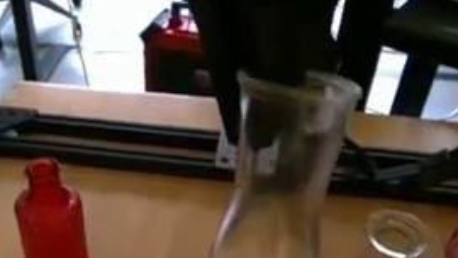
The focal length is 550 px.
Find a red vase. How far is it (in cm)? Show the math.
Position in the image: (50, 202)
Edge pixels: (20, 227), (81, 215)
Size in the image = √((81 − 20)² + (227 − 215)²) = 62 px
True size ≈ 5.5 cm
Distance from the camera = focal length × true size ÷ size in the image = 550 × 5.5 ÷ 62 = 48.8 cm
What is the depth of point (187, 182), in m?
0.647
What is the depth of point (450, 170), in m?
0.591
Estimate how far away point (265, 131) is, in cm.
21.4
